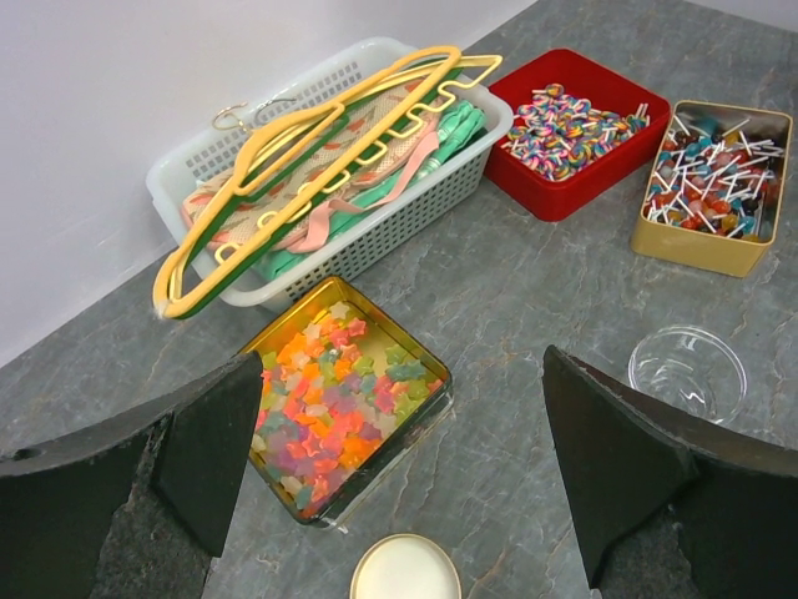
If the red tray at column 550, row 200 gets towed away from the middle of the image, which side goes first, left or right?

right

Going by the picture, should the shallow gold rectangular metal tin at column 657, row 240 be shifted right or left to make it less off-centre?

left

